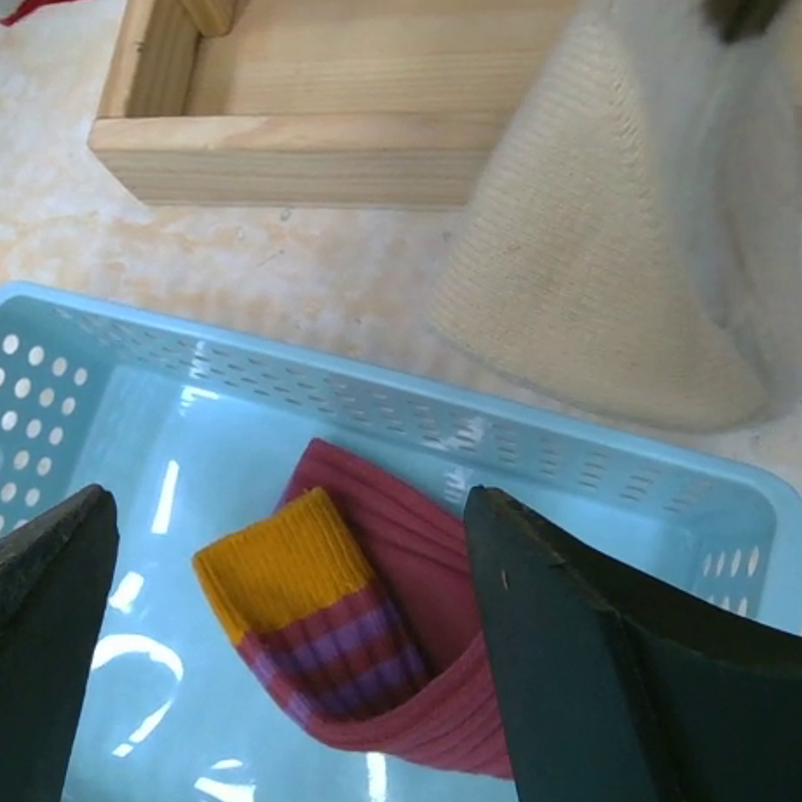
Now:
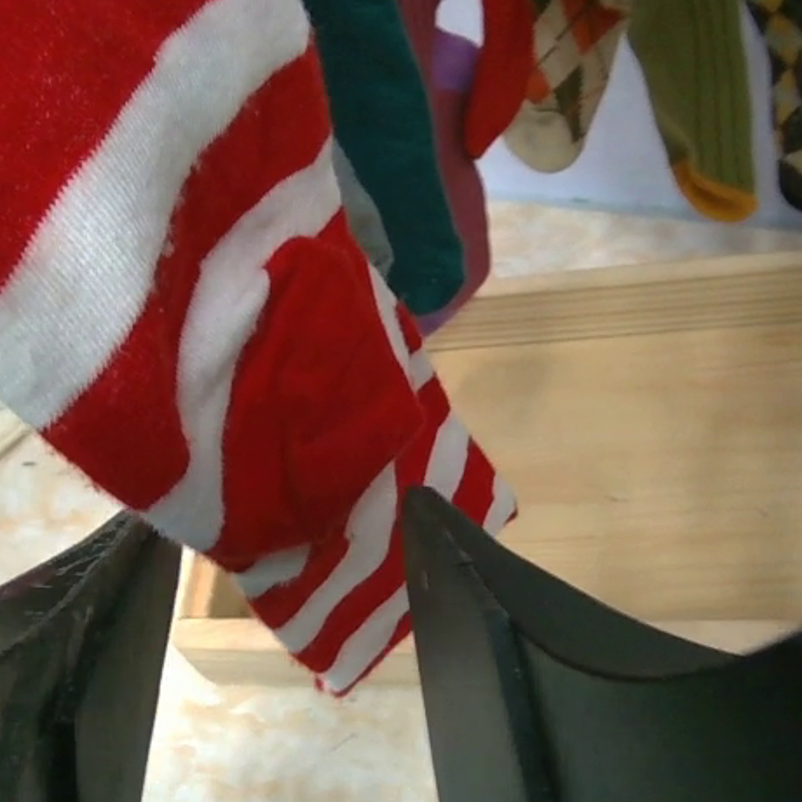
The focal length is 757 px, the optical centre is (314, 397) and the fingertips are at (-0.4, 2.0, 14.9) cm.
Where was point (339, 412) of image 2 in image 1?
out of view
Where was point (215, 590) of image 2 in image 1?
[132, 87]
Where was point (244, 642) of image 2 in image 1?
[160, 142]
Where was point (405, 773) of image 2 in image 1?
[328, 286]
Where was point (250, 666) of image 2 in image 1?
[175, 178]
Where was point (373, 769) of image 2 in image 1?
[297, 282]
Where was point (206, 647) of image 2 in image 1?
[121, 147]
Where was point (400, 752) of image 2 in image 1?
[325, 267]
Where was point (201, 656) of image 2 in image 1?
[119, 160]
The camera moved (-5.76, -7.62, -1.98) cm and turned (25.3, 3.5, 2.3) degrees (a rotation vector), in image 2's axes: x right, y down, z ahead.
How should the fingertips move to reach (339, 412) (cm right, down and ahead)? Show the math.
In image 1: out of view, so can't triangulate
Estimated depth ≈ 12.9 cm
Right of the camera = (x - centre x) · depth / focal length = (339 - 314) · 12.9 / 757 = 0.4 cm
Down from the camera = (y - centre y) · depth / focal length = (412 - 397) · 12.9 / 757 = 0.3 cm
Offset = (right, down, depth) - fingertips = (0.4, 0.3, 12.9) - (-0.4, 2.0, 14.9) = (0.8, -1.7, -2.0) cm
Between the fingers? no
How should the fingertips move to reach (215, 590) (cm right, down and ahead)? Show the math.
In image 1: (132, 87)
Lens distortion: small
Corrected for the turn = (132, 87) rotated by (-25.3, -3.5, -2.3) degrees = (92, 443)
Disparity in y = 443 - 590 = -147 px
Pixels from centre = 443 - 397 = 46 px
Depth = (focal length · move down - pixels from centre · move ahead) / disparity = (757 · (-7.62) - 46 · (-1.98)) / (-147) = (-5768.34 - (-91.08)) / (-147) = -5677.26 / (-147) = 38.6 cm
Right of the camera = (x - centre x) · depth / focal length = (215 - 314) · 38.6 / 757 = -5.0 cm
Down from the camera = (y - centre y) · depth / focal length = (590 - 397) · 38.6 / 757 = 9.8 cm
Offset = (right, down, depth) - fingertips = (-5.0, 9.8, 38.6) - (-0.4, 2.0, 14.9) = (-4.6, 7.8, 23.7) cm
Between the fingers? no
